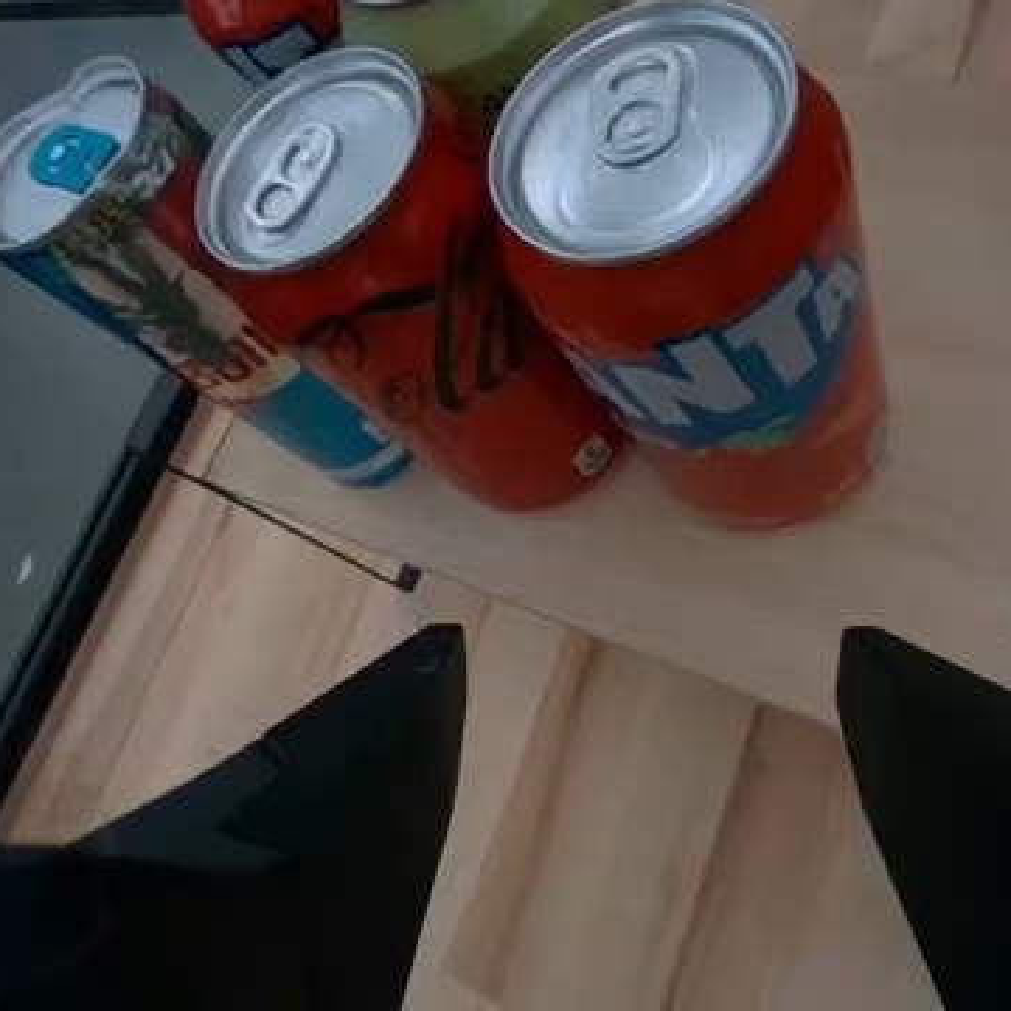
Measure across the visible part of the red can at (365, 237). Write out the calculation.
Actual span ~ 12.3 cm
Opposite edges: (278, 80), (517, 510)
Apparent span = sqrt((517 - 278)**2 + (510 - 80)**2) = 492 px
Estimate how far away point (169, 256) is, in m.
0.199
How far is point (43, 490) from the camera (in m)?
1.664
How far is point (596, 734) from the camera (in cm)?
39.0
